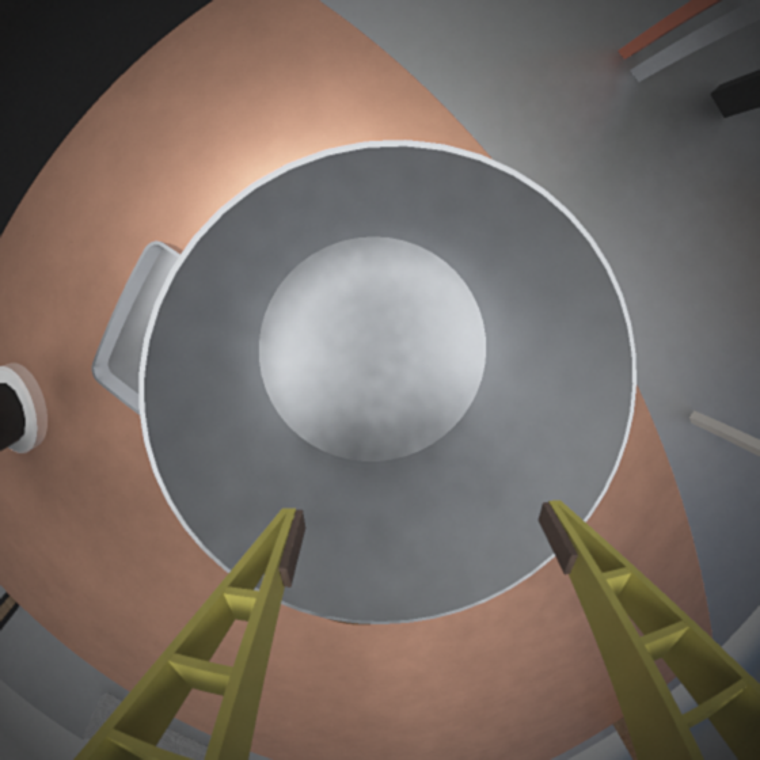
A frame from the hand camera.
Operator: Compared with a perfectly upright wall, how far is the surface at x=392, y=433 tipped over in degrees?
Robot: 90
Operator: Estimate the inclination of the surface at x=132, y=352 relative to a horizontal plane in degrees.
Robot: 0
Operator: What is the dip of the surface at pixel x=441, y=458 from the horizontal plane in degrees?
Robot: 85
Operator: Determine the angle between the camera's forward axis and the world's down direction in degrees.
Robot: 15
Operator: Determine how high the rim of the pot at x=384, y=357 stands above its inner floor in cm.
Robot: 15.4
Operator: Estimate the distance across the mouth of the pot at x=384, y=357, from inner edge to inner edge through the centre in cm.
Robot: 18.5
